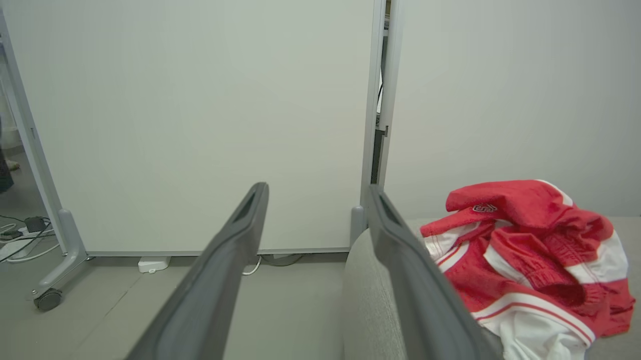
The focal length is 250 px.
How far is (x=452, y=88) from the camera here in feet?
2.184

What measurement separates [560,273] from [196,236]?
87.5cm

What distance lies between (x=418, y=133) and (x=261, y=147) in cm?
46.1

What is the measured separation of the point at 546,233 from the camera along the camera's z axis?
0.844ft

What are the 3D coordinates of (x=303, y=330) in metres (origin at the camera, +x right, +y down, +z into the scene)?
(-0.040, 0.407, 0.650)

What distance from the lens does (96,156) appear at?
69.9cm

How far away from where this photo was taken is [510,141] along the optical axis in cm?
72.6

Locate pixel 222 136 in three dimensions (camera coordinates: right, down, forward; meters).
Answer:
(-0.275, -0.123, 0.695)

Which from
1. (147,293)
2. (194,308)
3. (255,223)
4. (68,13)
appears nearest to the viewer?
(194,308)

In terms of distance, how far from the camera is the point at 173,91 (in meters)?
0.646

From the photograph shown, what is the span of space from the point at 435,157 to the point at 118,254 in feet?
3.612

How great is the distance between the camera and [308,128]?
69.9cm

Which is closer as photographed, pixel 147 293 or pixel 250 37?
pixel 250 37

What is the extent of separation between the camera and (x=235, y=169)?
0.733 meters

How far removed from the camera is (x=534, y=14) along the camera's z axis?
0.597 meters

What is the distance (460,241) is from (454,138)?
0.500m
